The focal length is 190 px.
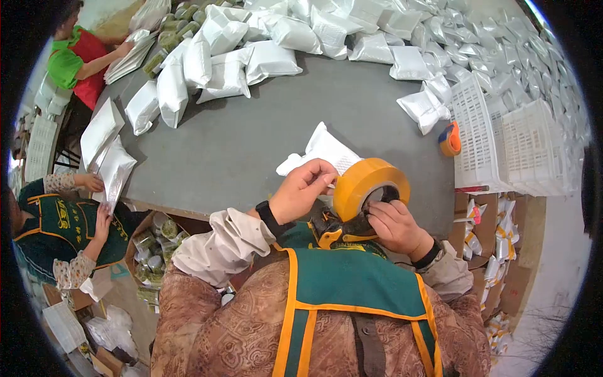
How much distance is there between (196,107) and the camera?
1.935 feet

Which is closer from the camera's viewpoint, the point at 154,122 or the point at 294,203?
the point at 294,203

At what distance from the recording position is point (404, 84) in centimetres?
66.6

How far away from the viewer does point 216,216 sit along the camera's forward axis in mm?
301

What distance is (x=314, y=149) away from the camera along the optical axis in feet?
1.755

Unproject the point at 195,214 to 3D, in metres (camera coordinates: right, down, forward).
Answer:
(-0.370, 0.087, 0.583)

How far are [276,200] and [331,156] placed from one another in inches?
11.19

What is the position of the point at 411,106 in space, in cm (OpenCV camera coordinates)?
(43.6, -32.9, 63.2)

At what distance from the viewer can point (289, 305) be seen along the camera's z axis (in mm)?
171

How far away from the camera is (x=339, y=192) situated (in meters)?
0.319

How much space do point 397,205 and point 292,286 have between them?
228mm

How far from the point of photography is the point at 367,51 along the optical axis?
59.0 centimetres

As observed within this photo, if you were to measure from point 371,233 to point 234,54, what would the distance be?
0.676 metres

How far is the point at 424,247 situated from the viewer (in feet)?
1.032

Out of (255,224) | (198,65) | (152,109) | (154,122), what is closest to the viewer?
(255,224)

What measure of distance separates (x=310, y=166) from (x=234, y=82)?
45.2 centimetres

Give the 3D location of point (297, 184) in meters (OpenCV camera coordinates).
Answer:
(-0.009, -0.007, 0.296)

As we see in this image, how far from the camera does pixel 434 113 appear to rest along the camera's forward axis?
23.25 inches

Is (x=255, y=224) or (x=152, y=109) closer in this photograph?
(x=255, y=224)

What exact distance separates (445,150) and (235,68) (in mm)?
876

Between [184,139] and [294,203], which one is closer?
[294,203]

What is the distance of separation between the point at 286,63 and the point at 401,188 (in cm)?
54.0

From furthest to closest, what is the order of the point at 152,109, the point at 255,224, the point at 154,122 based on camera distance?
the point at 154,122 → the point at 152,109 → the point at 255,224
